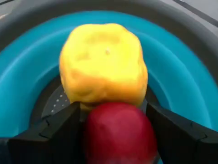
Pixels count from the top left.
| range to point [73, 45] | 0.098 m |
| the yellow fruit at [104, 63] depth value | 0.097 m |
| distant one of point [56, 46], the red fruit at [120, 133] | point [56, 46] |
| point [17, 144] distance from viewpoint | 0.038 m |
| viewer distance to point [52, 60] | 0.146 m |
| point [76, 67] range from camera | 0.094 m |
